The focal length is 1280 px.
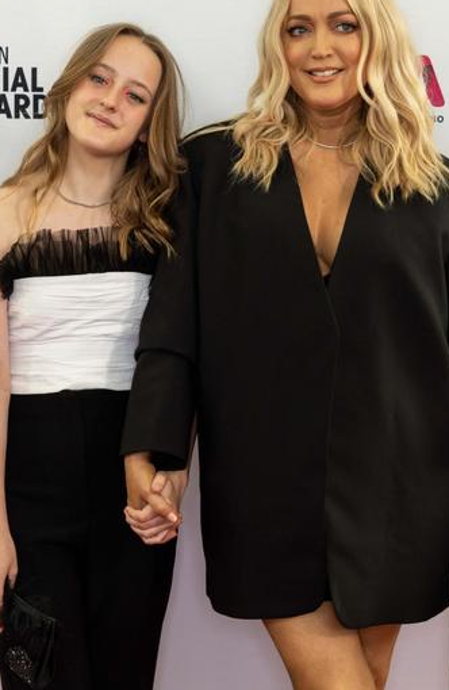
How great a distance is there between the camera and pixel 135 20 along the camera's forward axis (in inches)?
123

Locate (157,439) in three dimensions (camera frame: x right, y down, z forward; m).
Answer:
(-0.12, 0.17, 2.32)

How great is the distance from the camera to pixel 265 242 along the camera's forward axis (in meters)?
2.41

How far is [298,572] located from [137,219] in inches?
28.7

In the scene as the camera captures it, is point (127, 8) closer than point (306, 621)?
No

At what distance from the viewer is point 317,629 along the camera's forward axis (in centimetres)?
239

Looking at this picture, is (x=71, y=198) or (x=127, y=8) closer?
(x=71, y=198)

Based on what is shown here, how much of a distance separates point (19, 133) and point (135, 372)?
0.98 meters

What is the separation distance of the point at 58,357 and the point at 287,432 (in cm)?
45

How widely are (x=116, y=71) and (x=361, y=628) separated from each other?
116 centimetres

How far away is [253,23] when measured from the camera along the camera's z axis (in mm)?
3124

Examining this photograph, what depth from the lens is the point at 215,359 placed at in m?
2.42

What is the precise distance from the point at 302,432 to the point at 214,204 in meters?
0.47

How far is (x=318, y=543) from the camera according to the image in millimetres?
2365

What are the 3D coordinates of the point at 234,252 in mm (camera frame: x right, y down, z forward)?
(19, -173, 2431)

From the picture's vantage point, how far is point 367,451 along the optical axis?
2.38m

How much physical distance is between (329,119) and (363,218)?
9.7 inches

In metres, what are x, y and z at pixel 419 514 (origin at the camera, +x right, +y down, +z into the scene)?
(0.38, 0.33, 2.44)

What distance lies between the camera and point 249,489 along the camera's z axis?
7.88 feet

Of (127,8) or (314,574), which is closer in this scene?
(314,574)

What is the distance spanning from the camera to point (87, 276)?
95.3 inches
